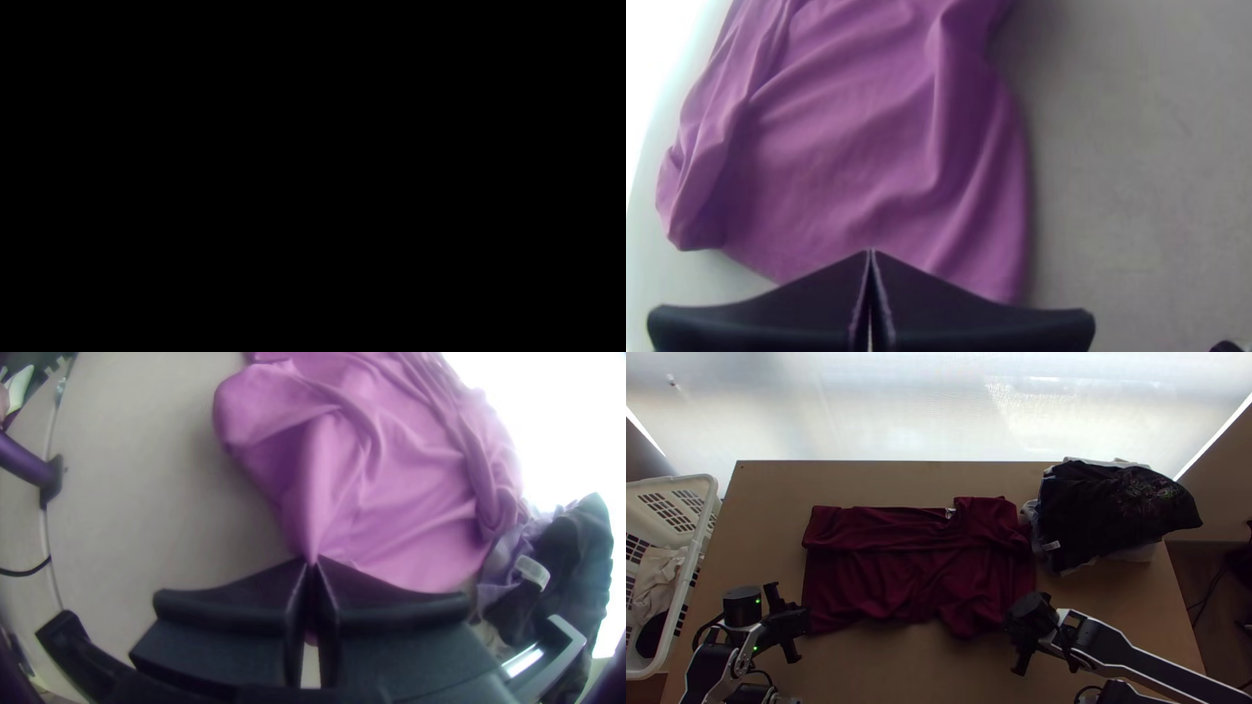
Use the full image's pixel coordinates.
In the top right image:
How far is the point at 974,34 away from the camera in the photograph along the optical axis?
0.515 feet

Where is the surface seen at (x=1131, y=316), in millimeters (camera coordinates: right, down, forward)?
(89, 60, 120)

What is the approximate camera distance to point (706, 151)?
191mm

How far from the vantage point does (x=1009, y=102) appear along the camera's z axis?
0.159 metres

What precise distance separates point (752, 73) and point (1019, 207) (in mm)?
221

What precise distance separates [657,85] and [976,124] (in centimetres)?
50.4

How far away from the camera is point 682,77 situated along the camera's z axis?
1.051 ft

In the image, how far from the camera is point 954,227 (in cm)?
15.2

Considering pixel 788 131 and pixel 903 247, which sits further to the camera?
pixel 788 131

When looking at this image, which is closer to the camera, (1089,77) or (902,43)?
(1089,77)

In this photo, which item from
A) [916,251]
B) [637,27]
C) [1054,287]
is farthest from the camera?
[637,27]

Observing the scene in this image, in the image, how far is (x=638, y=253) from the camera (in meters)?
0.284

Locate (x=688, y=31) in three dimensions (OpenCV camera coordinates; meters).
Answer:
(-0.367, -0.225, 0.356)

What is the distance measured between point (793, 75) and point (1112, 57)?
7.54 inches

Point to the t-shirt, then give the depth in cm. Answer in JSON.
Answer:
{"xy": [844, 138], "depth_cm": 17.4}

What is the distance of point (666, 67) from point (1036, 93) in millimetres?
516

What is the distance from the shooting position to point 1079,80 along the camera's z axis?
0.151 metres

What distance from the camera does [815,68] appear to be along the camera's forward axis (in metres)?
0.189
